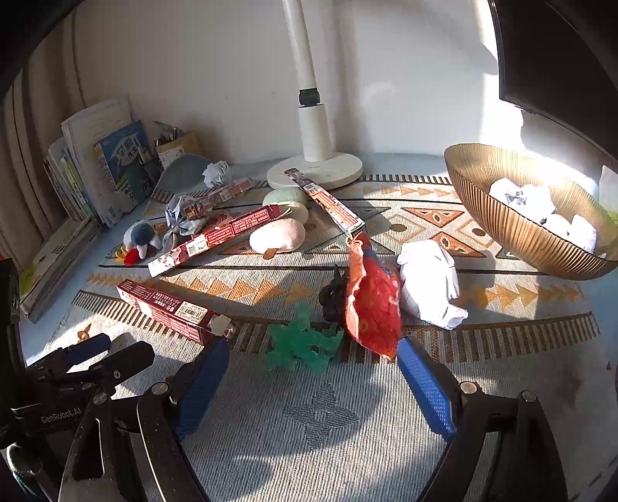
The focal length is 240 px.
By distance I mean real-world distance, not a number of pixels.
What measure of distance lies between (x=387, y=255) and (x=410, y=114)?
32.6 cm

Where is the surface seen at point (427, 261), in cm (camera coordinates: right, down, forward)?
(7.5, -0.8, 14.1)

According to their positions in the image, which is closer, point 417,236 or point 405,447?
point 405,447

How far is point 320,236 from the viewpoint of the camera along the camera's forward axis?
24.9cm

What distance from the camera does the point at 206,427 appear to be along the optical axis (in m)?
0.123

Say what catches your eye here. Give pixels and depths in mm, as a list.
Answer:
- green toy (301,344): 147 mm
- bowl (514,228): 134 mm
- red wrapper (373,305): 140 mm

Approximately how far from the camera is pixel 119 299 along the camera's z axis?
22.6cm

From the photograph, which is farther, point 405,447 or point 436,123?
point 436,123

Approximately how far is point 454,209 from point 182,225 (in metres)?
0.342

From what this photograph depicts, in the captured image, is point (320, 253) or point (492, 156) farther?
point (492, 156)

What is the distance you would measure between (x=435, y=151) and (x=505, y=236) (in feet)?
1.054

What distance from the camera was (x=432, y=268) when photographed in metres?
0.138

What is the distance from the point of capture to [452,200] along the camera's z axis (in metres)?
0.272

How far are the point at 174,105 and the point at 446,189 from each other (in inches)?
23.14

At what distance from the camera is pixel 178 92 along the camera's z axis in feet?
1.166

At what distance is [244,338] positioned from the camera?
0.564 ft

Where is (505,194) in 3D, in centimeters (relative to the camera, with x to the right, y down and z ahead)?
(21.2, -8.8, 18.6)

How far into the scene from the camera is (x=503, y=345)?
0.129m
